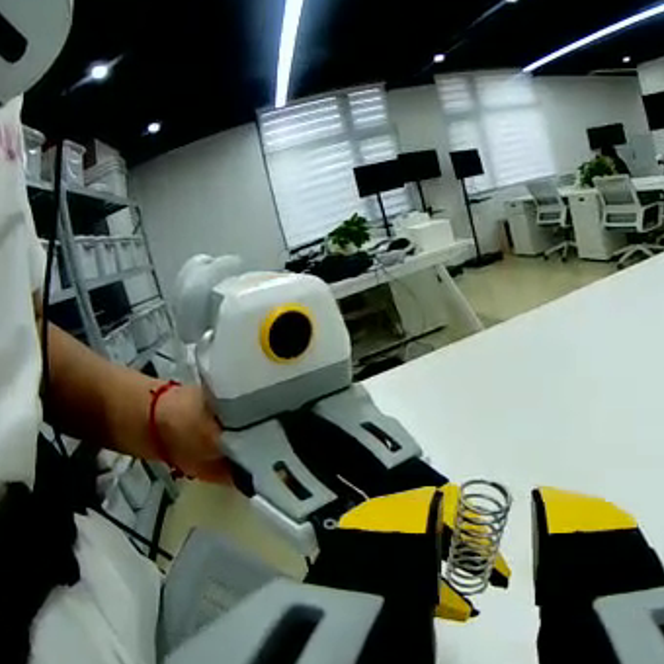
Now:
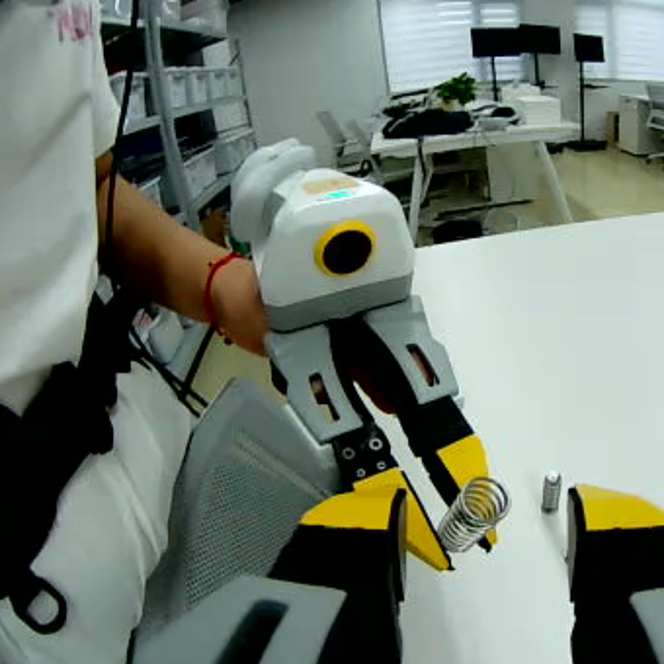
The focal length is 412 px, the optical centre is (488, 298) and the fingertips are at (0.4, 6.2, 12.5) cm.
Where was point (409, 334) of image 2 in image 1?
[360, 415]
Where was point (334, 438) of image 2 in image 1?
[312, 514]
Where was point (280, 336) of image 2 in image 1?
[235, 434]
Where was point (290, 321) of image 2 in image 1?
[243, 415]
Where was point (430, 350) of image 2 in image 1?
[385, 424]
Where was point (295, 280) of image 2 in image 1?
[245, 368]
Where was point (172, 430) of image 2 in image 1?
[141, 577]
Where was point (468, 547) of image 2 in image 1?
[482, 588]
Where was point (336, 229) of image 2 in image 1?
[278, 310]
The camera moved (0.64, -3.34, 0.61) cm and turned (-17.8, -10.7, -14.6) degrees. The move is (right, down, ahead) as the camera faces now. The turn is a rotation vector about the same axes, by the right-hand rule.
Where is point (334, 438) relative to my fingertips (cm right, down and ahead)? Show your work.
In image 1: (312, 514)
Lens distortion: too large to triangulate
Depth ≈ 15.4 cm
Right of the camera ≈ -6.3 cm
Down from the camera ≈ 5.7 cm
Offset = (right, down, depth) - fingertips = (-6.3, 5.7, 15.4) - (0.4, 6.2, 12.5) = (-6.7, -0.5, 2.9) cm
Between the fingers? no
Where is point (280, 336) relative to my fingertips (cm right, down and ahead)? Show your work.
In image 1: (235, 434)
Lens distortion: too large to triangulate
Depth ≈ 17.8 cm
Right of the camera ≈ -9.9 cm
Down from the camera ≈ 1.8 cm
Offset = (right, down, depth) - fingertips = (-9.9, 1.8, 17.8) - (0.4, 6.2, 12.5) = (-10.3, -4.4, 5.3) cm
Between the fingers? no
